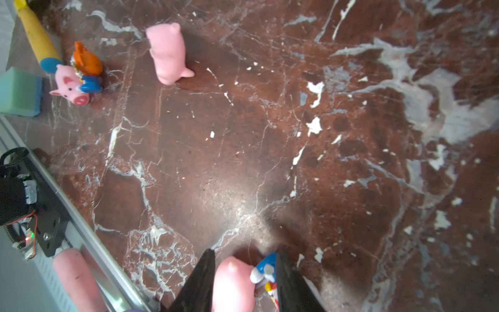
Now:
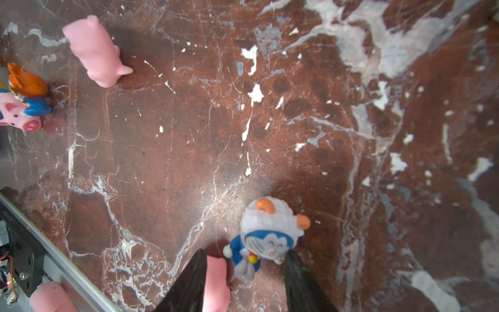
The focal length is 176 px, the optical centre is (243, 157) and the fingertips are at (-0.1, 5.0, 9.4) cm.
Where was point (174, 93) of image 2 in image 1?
[232, 105]
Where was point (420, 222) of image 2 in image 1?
[453, 278]
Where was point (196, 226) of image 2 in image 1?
[231, 231]
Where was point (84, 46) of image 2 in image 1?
[163, 49]
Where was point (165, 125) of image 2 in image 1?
[216, 132]
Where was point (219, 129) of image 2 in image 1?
[271, 148]
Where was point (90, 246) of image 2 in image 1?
[118, 224]
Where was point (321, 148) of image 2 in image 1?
[370, 189]
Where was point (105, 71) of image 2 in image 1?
[173, 72]
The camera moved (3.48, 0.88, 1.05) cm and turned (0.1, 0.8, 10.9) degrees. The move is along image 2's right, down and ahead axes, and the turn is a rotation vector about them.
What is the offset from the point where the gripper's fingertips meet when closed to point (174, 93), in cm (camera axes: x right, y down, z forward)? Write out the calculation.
Match in image 1: (232, 105)
Lens distortion: small
Corrected for the turn = (232, 105) rotated by (-0.1, -0.8, -10.9) degrees = (220, 109)
Parallax in x = 220 - 174 = 46 px
Pixels from centre = 220 - 243 = -23 px
Depth = (focal length * move right - pixels from centre * move ahead) / parallax = (176 * 3.48 - (-23) * 1.05) / 46 = (612.48 - (-24.15)) / 46 = 636.63 / 46 = 13.8 cm
Right of the camera ≈ -5.4 cm
Down from the camera ≈ -4.7 cm
Offset = (right, down, depth) - fingertips = (-5.4, -4.7, 13.8) - (-0.1, 5.0, 9.4) = (-5.3, -9.7, 4.4) cm
If I closed now, would that point be between the fingertips? no
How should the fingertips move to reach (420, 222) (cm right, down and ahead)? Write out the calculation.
Match in image 1: (453, 278)
Lens distortion: small
Corrected for the turn = (453, 278) rotated by (-0.1, -0.8, -10.9) degrees = (466, 235)
Parallax in x = 466 - 420 = 46 px
Pixels from centre = 466 - 243 = 223 px
Depth = (focal length * move right - pixels from centre * move ahead) / parallax = (176 * 3.48 - 223 * 1.05) / 46 = (612.48 - 234.15) / 46 = 378.33 / 46 = 8.2 cm
Right of the camera = (x - centre x) * depth / focal length = (420 - 243) * 8.2 / 176 = 8.2 cm
Down from the camera = (y - centre y) * depth / focal length = (222 - 157) * 8.2 / 176 = 3.0 cm
Offset = (right, down, depth) - fingertips = (8.2, 3.0, 8.2) - (-0.1, 5.0, 9.4) = (8.3, -2.0, -1.2) cm
If I closed now, would that point be between the fingertips? no
